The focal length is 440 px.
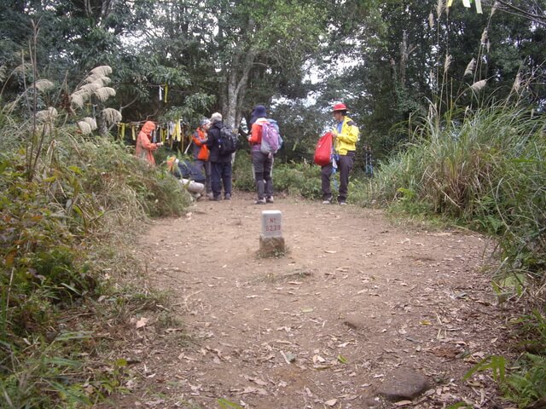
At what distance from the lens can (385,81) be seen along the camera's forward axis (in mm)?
17578

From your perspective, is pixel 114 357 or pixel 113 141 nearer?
pixel 114 357

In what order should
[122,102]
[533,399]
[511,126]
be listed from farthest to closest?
[122,102], [511,126], [533,399]

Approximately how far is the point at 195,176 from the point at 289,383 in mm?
8331

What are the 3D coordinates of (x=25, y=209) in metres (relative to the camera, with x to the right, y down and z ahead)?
(-1.60, 0.03, 2.83)

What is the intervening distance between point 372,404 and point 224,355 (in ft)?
2.95

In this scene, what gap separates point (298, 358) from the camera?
2.64 meters

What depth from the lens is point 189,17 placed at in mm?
13078

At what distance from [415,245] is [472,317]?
1579 mm

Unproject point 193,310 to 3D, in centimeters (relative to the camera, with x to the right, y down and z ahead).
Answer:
(-57, 76, 315)

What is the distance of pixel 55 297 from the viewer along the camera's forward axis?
2729 millimetres

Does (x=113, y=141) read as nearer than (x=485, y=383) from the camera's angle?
No

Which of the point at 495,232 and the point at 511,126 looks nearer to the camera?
the point at 495,232

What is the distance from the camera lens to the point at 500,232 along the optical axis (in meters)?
4.51

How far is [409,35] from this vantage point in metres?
17.0

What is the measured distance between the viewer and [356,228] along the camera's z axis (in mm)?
5383

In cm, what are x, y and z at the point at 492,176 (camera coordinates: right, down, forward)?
(242, -30, 483)

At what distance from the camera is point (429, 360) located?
2.50m

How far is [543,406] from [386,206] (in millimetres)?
4854

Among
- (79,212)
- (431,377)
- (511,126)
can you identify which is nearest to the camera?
(431,377)

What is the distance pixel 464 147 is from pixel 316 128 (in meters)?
11.5

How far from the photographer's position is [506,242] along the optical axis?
308cm

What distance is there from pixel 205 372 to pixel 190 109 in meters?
10.6
